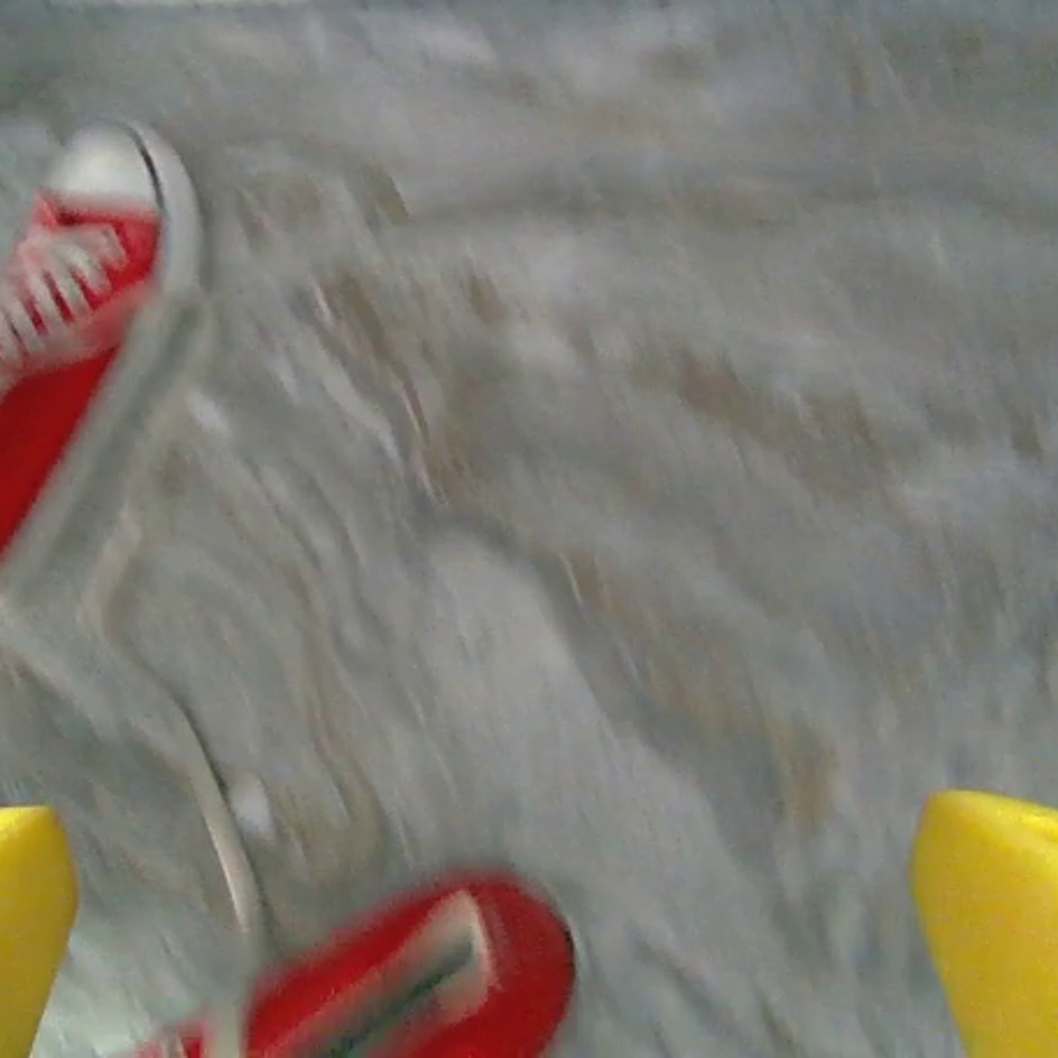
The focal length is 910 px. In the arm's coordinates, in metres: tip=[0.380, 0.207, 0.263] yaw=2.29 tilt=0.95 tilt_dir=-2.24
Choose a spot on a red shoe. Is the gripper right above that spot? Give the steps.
Red shoe: at (103, 267)
Spot straight below the gripper: (665, 937)
Offset right in the picture ≈ -0.222 m
Offset up in the picture ≈ 0.282 m
Picture right, in the arm's axes = (cos(yaw), sin(yaw)) = (cos(2.29), sin(2.29)) = (-0.659, 0.752)
Picture up, in the arm's axes = (-sin(yaw), cos(yaw)) = (-0.752, -0.659)
Move = offset right × picture right + offset up × picture up = -0.222 × (-0.659, 0.752) + 0.282 × (-0.752, -0.659) = (-0.066, -0.353) m
Goal = tip + move = (0.380, 0.207) + (-0.066, -0.353) = (0.314, -0.146) m
Length of the move = √((-0.066)² + (-0.353)²) = 0.359 m
Lined up (within 0.02 m)? 0.359 ≥ 0.02, so no
